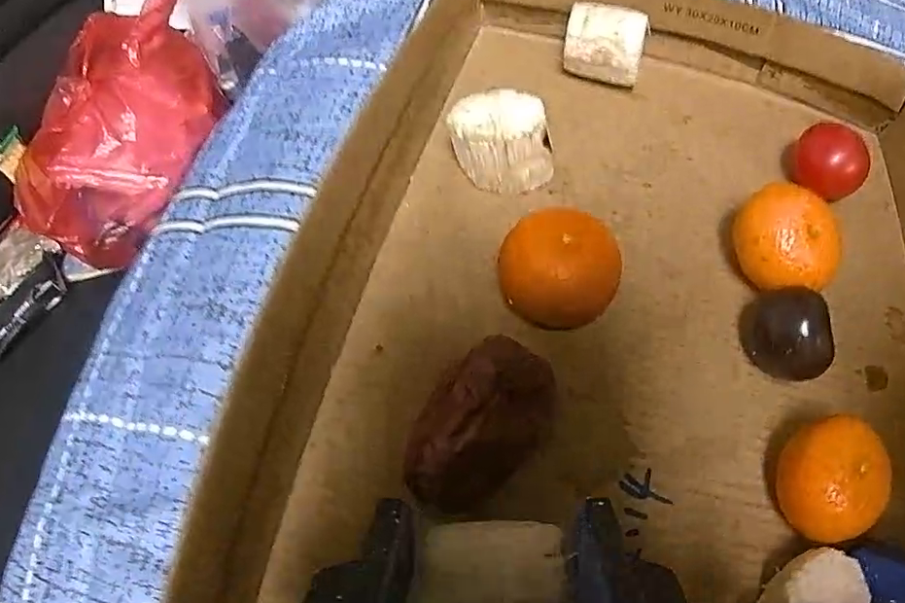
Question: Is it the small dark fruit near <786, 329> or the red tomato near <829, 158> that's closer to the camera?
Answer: Looks like the small dark fruit.

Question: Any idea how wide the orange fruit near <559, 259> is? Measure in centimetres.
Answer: 3.3 cm

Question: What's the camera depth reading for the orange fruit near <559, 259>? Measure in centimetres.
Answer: About 15.0 cm from the camera.

